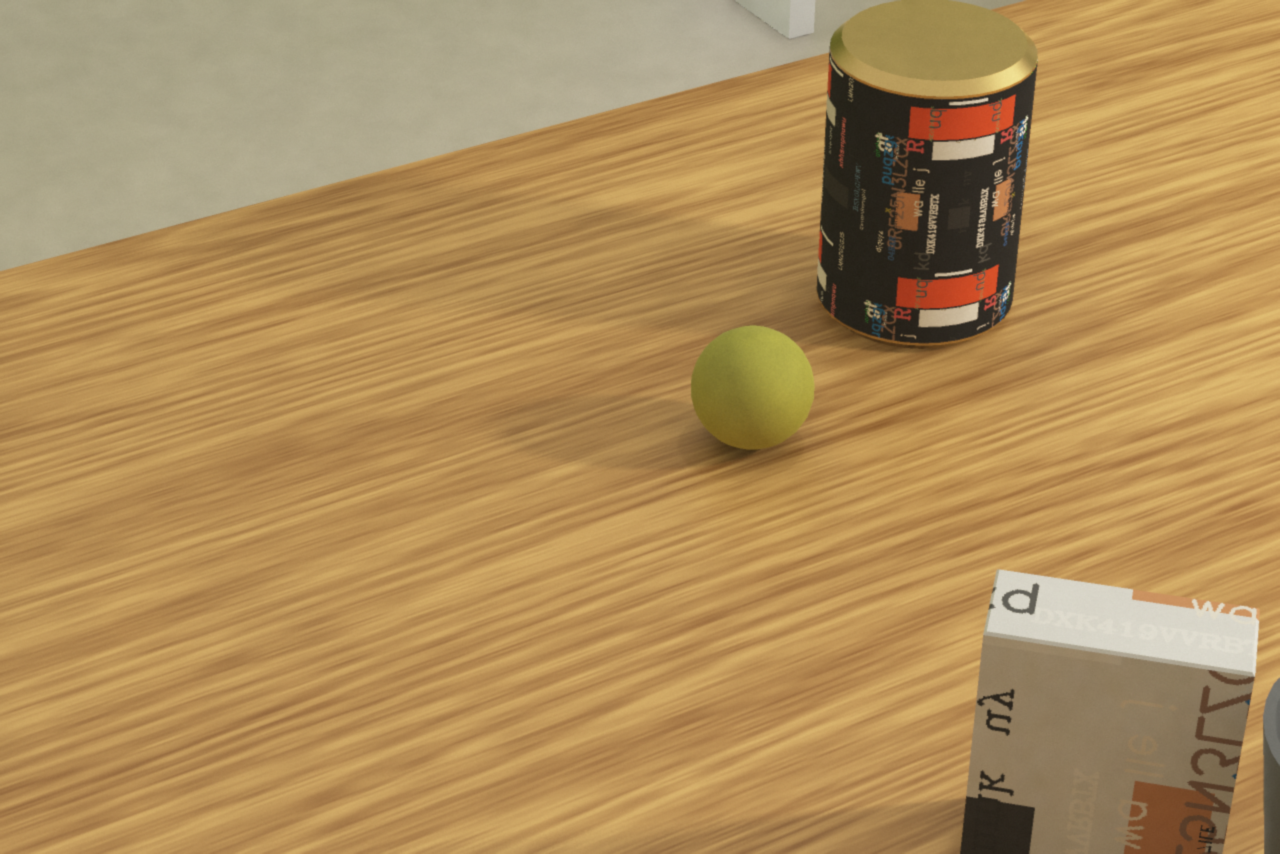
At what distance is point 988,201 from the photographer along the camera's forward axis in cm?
92.6

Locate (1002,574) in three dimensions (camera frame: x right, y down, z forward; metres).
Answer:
(0.099, 0.040, 0.709)

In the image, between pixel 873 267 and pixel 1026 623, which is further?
pixel 873 267

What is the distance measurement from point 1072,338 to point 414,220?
0.265m

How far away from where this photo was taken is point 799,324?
973 millimetres

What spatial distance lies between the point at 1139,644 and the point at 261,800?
257 mm

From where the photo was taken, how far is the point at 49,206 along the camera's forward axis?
2.587 m

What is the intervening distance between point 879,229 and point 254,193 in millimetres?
1754

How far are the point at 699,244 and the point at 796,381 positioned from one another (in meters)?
0.152

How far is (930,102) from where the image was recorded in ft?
2.944

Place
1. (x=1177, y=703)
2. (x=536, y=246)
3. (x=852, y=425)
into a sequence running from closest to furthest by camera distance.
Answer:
(x=1177, y=703), (x=852, y=425), (x=536, y=246)

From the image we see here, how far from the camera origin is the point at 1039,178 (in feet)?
3.500

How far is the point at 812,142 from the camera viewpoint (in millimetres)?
1091

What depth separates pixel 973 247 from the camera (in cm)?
93.4

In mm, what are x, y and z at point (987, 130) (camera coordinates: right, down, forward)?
(121, -104, 908)

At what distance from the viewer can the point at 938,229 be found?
3.038ft

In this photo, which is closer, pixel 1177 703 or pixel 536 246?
pixel 1177 703
